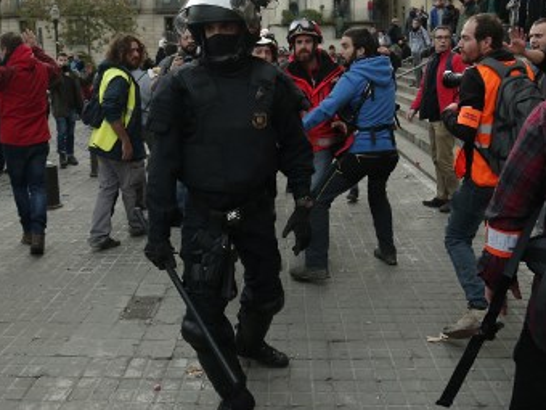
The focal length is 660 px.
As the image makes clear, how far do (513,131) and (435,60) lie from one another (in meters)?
3.91

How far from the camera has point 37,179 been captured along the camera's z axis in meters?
6.35

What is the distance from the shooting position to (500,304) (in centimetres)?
228

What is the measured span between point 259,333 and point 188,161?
1.19 metres

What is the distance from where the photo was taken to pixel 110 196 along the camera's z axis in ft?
21.6

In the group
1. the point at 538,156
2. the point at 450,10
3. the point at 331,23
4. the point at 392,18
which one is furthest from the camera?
the point at 392,18

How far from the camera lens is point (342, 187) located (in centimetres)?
558

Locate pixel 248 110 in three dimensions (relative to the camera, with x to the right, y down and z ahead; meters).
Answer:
(-0.12, -0.47, 3.20)

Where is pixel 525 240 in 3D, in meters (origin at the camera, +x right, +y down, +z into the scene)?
(0.82, 0.11, 2.18)

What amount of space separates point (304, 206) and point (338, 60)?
4.04 m

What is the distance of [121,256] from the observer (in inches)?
251

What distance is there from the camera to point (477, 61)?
166 inches

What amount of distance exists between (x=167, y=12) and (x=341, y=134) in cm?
4105

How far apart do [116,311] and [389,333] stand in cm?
201

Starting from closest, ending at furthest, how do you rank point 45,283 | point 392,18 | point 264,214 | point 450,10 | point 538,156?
1. point 538,156
2. point 264,214
3. point 45,283
4. point 450,10
5. point 392,18

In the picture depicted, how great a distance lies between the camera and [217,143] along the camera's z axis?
126 inches

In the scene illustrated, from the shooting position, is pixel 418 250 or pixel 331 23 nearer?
pixel 418 250

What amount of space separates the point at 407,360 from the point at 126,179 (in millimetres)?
3633

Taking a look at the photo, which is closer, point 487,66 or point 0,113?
point 487,66

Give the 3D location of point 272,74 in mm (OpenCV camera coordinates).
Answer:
(-6, -666, 3299)

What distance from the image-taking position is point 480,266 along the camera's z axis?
2334 millimetres

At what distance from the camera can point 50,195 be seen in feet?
27.8

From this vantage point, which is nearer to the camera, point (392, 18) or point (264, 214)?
point (264, 214)
